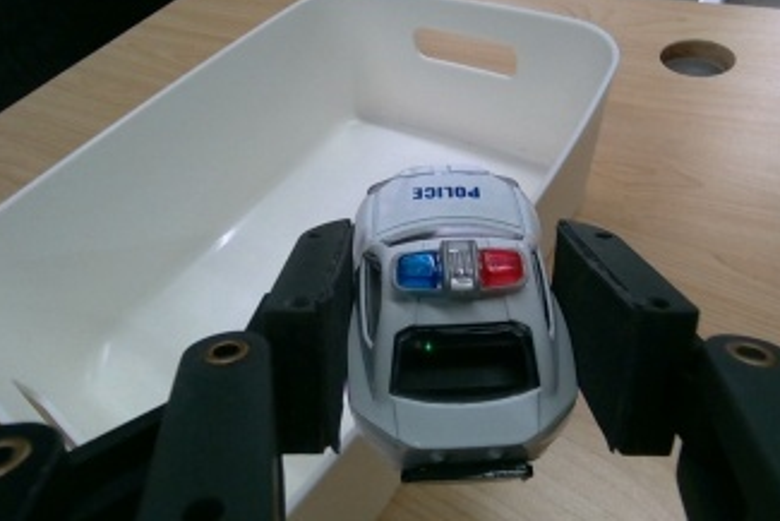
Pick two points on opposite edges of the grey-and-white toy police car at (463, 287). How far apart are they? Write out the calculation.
Actual size: about 5.3 cm
Opposite edges: (463, 169), (463, 476)
Size in pixels = 476 - 169 = 307 px
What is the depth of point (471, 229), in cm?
8.7
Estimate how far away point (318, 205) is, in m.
0.331
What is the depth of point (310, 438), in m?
0.074
